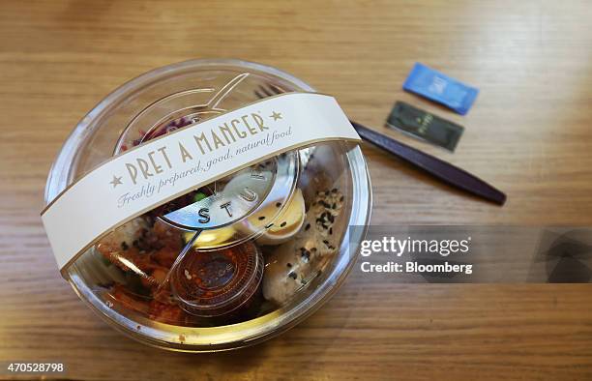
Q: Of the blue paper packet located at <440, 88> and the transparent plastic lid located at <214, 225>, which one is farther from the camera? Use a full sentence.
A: Comparing how far the transparent plastic lid located at <214, 225> and the blue paper packet located at <440, 88> are from the camera, the farther is the blue paper packet.
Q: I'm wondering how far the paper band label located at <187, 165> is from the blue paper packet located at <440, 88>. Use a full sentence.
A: Measured in 3D, the distance from the blue paper packet located at <440, 88> to the paper band label located at <187, 165> is 20.7 centimeters.
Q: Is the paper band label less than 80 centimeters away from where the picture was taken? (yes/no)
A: yes
